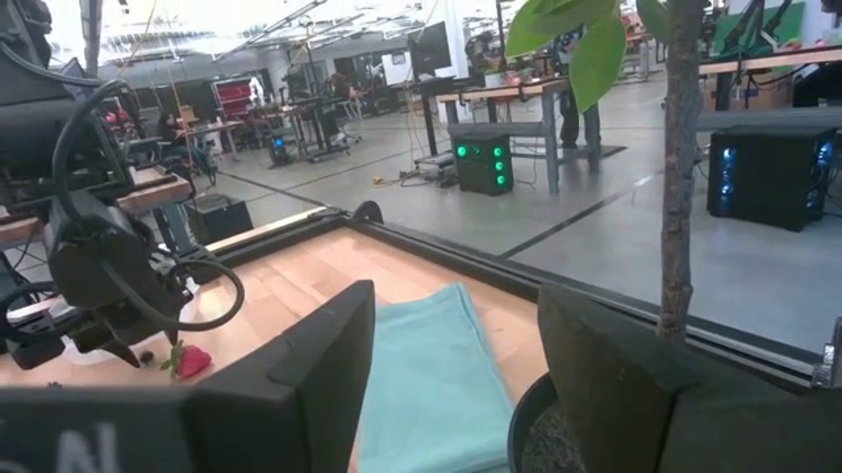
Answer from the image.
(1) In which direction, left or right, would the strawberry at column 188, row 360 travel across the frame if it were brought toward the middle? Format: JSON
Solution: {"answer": "right"}
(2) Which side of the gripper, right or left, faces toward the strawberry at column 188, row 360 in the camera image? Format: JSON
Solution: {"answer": "left"}
